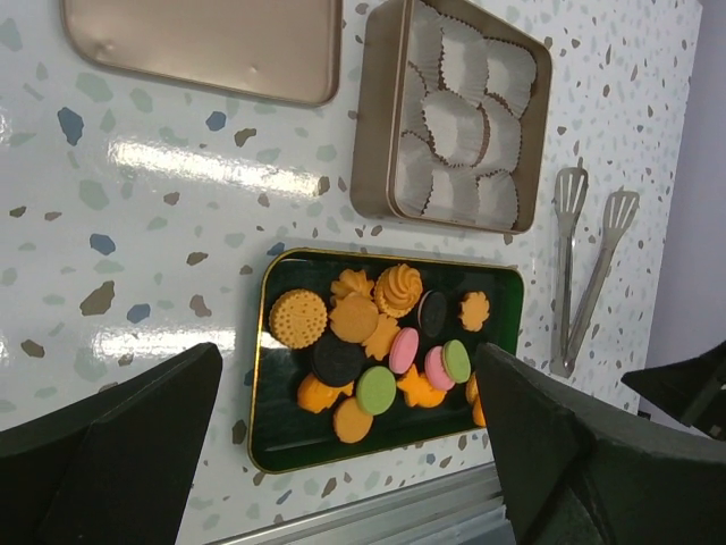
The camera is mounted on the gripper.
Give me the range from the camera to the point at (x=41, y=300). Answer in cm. 26.9 cm.
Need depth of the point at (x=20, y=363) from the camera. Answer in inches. 10.5 in.
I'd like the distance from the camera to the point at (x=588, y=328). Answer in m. 0.626 m.
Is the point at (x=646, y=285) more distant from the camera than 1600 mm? No.
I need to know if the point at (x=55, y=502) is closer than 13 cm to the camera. Yes.
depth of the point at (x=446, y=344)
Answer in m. 0.455 m.
